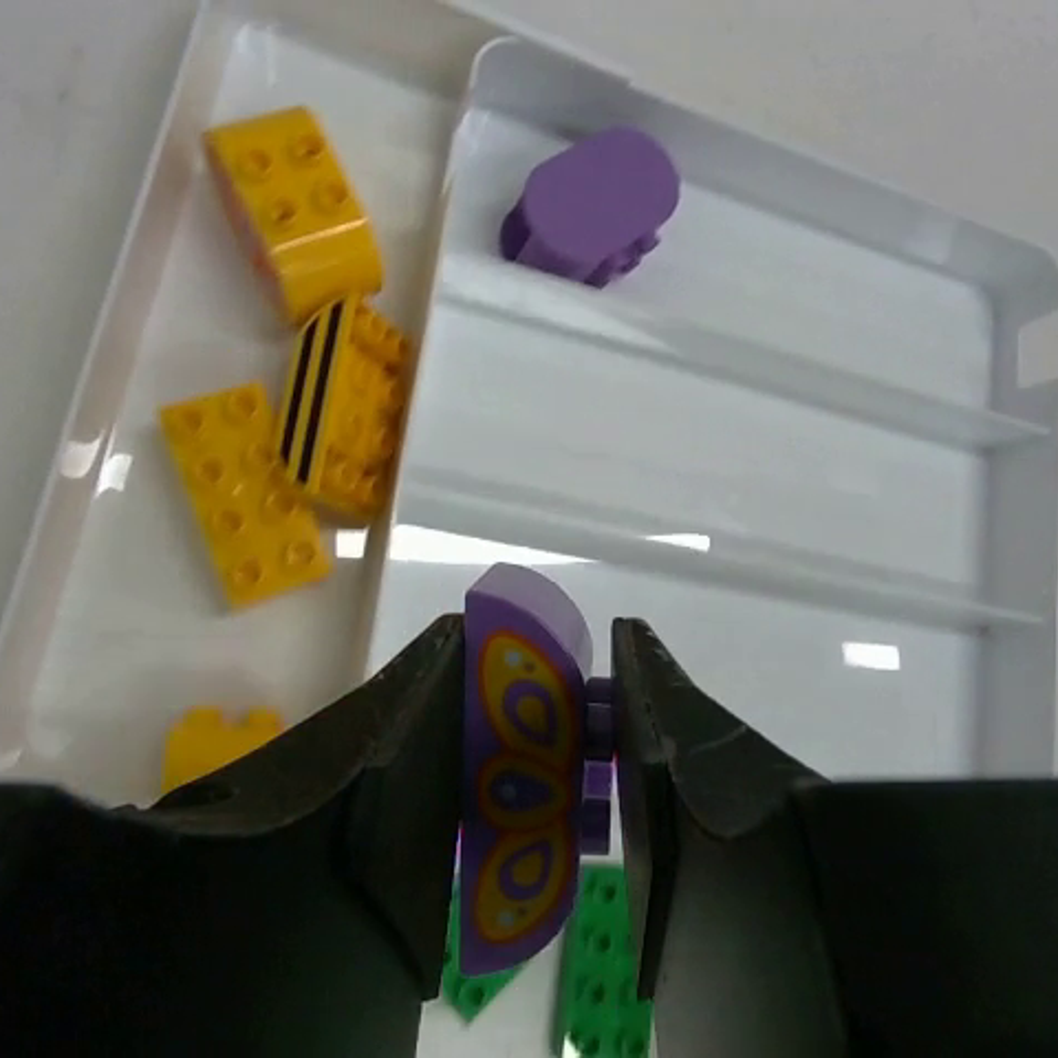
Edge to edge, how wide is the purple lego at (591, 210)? Looks like 4.8 cm.
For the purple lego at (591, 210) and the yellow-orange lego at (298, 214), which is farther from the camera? The purple lego, by depth.
